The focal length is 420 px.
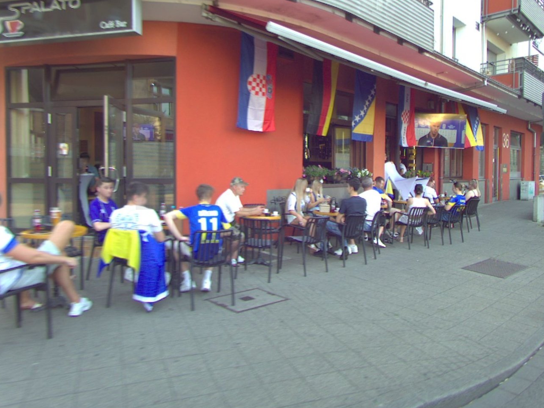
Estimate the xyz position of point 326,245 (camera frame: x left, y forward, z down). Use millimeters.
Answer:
(-876, 6945, 650)

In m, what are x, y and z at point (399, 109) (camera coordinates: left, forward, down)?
(-3.22, 10.60, -2.30)

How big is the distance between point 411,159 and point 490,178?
3.01 meters

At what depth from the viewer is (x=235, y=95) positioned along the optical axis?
23.9 feet

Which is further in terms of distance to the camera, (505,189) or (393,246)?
(505,189)

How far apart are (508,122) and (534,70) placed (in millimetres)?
3189

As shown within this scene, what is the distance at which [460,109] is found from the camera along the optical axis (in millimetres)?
13312

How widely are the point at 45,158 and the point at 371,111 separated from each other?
6.75 m

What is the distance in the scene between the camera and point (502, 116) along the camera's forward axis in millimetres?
17102

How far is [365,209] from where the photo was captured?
681 centimetres

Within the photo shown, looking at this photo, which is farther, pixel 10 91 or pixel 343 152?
pixel 343 152

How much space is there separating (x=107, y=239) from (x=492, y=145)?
52.3 ft

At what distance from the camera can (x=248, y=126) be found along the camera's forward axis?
720 cm

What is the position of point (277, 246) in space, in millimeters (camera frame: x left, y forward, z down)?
(-89, 7287, 695)

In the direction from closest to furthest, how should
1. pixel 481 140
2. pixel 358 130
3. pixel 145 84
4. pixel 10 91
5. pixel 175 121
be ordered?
1. pixel 175 121
2. pixel 10 91
3. pixel 358 130
4. pixel 145 84
5. pixel 481 140

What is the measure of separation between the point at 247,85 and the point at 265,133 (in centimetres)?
99

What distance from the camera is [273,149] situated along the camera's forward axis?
311 inches

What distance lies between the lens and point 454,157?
14.6 m

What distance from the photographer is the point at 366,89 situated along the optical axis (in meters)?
9.43

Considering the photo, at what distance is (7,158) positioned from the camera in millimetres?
7667

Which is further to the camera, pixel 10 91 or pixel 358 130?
pixel 358 130

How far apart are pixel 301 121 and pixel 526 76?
10.2 metres

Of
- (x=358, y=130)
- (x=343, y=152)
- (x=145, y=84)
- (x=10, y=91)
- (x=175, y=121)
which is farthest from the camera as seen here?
(x=145, y=84)
